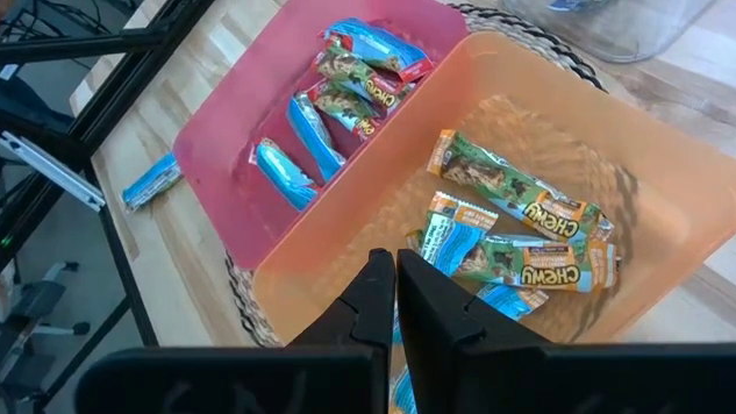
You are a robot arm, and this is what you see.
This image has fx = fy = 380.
Please estimate how far the surface at (670,213) lies from the surface at (143,266). Report lengths in millimeters.
That's roughly 524 mm.
Please estimate how far the surface at (226,22) lies from the surface at (154,275). Report lengths in millimeters.
That's roughly 354 mm.
Please estimate how far the surface at (408,321) lies from the surface at (584,43). Report lengths in millimeters.
That's roughly 301 mm.
